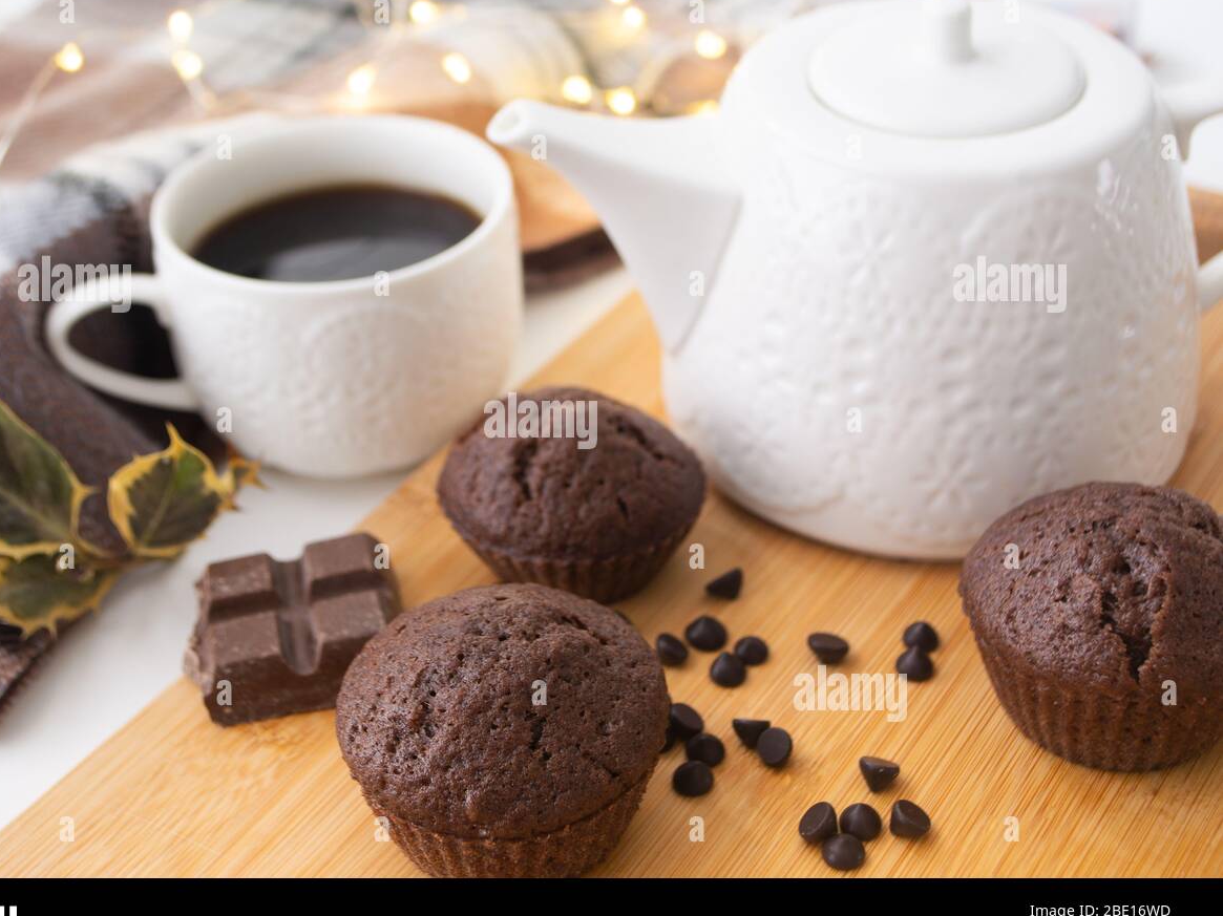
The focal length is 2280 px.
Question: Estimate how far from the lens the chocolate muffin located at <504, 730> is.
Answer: 17.8 inches

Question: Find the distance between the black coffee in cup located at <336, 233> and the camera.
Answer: 22.5 inches

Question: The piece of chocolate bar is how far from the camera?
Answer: 20.1 inches

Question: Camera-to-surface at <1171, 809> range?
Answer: 18.5 inches

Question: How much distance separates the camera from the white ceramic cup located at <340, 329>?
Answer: 21.2 inches

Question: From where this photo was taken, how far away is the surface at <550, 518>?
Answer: 20.2 inches

